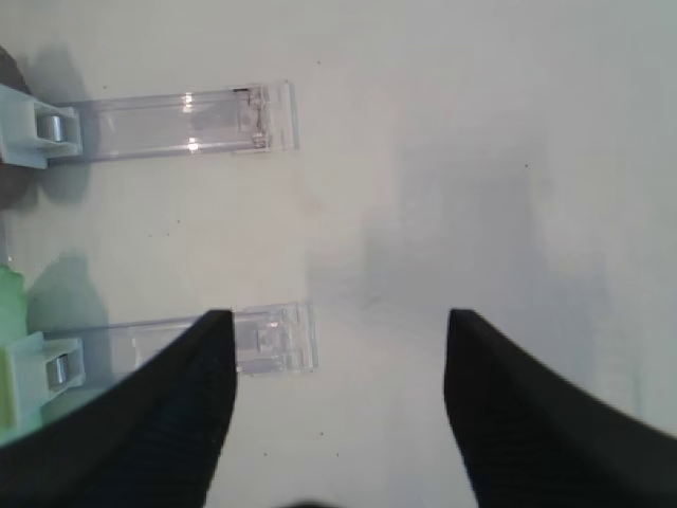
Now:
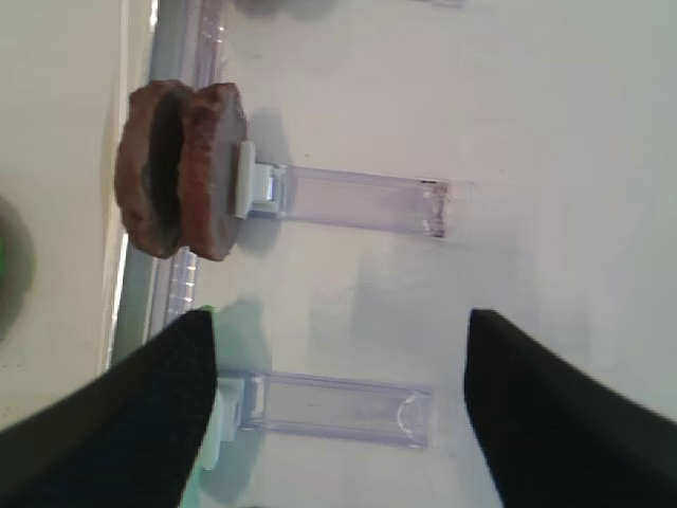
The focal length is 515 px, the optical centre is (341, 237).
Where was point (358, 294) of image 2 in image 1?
[188, 226]
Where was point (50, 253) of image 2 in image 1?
out of view
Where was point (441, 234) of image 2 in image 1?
[265, 144]
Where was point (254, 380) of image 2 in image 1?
[95, 336]
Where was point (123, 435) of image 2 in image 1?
on the gripper
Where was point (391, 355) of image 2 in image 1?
[236, 282]
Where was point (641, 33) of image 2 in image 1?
out of view
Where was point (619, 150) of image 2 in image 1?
[440, 16]
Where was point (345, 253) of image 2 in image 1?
[166, 184]
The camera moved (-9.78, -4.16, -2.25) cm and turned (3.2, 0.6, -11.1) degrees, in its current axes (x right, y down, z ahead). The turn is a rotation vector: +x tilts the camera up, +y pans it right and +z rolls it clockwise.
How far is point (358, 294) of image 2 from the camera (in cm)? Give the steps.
In image 1: (188, 226)
Lens distortion: small
With the camera's turn undone = (188, 226) rotated by (-3.2, -0.6, 11.1) degrees = (185, 225)
Shift in x = 185 - 358 = -173 px
Pixels from centre = 185 - 341 = -156 px
Depth = (focal length * move right - pixels from centre * move ahead) / shift = (515 * (-9.78) - (-156) * (-2.25)) / (-173) = (-5036.7 - 351) / (-173) = -5387.7 / (-173) = 31.1 cm
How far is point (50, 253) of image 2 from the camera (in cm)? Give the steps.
In image 1: out of view, so can't triangulate
Estimated depth ~ 30.8 cm
